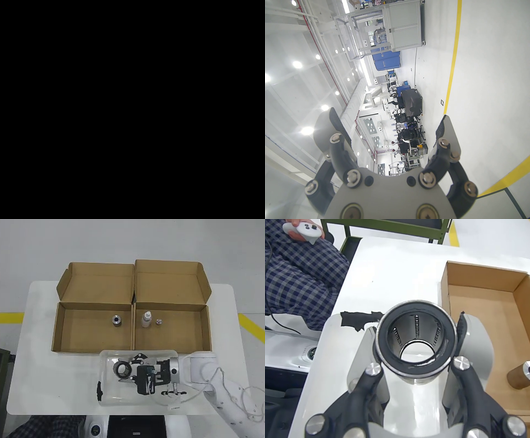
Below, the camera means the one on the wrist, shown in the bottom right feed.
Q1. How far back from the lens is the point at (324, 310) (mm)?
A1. Estimated at 534 millimetres.

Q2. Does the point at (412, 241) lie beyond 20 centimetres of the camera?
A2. yep

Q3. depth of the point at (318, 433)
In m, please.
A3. That's 0.070 metres.

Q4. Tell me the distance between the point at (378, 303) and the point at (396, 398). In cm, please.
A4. Close to 21.1 centimetres.

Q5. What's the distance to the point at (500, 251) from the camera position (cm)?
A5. About 161.7 centimetres.

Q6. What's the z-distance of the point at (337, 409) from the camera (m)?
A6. Around 0.082 metres.

